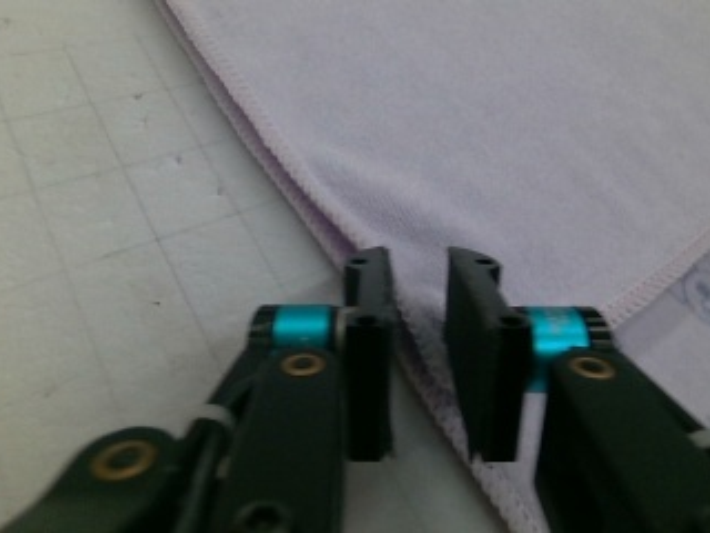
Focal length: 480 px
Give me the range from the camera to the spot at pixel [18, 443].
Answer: 87mm
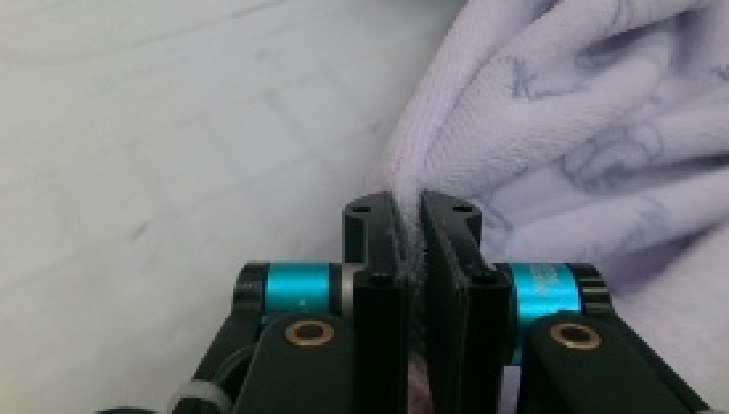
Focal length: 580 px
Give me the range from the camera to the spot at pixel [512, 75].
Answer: 146mm
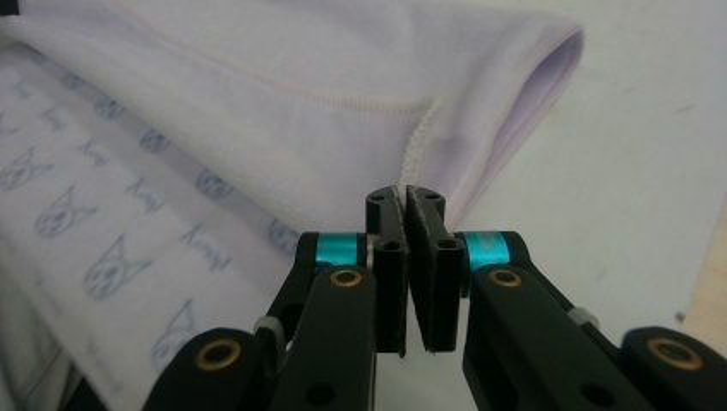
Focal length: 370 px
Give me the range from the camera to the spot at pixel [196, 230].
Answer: 167mm
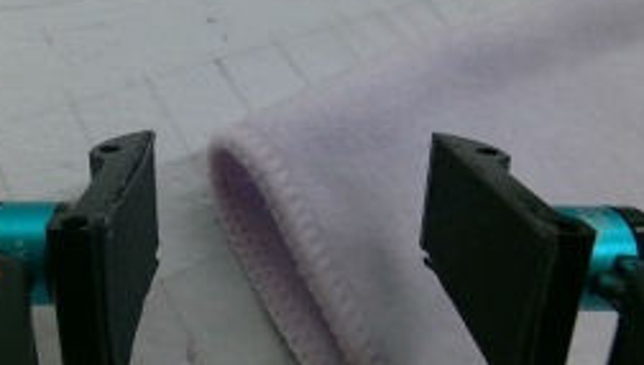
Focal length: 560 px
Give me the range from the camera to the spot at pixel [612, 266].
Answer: 83mm
